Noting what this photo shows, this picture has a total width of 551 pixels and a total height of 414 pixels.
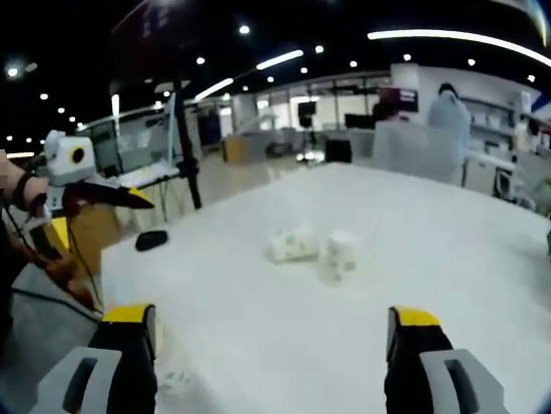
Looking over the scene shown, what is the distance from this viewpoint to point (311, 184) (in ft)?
2.723

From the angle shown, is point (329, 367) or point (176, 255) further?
point (176, 255)

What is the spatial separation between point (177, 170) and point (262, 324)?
0.522m

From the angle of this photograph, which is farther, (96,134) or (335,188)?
(96,134)

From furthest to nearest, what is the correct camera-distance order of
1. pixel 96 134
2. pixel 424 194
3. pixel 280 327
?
pixel 96 134
pixel 424 194
pixel 280 327

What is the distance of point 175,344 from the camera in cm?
22.3

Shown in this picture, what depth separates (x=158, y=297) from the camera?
0.310 metres

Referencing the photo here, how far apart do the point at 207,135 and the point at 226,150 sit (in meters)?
0.739

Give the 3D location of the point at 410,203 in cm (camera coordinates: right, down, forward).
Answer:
(43.3, -1.3, 58.5)

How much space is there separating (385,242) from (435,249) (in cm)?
12.2

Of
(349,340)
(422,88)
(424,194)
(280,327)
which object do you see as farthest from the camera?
(422,88)

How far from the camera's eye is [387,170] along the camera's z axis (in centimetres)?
97.7

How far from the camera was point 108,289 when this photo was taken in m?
0.318

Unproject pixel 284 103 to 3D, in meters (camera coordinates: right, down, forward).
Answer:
(0.239, -2.741, 5.180)

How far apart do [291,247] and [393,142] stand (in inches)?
35.23

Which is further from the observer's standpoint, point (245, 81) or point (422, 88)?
point (245, 81)

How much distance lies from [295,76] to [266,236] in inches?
221.54

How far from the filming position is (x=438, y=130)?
742 millimetres

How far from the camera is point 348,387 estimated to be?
0.516ft

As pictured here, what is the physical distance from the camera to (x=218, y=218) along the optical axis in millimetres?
612

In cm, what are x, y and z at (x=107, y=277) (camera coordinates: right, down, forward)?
(-38.3, 15.7, 35.4)

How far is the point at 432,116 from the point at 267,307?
2441 millimetres

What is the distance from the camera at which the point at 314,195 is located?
71.5 cm
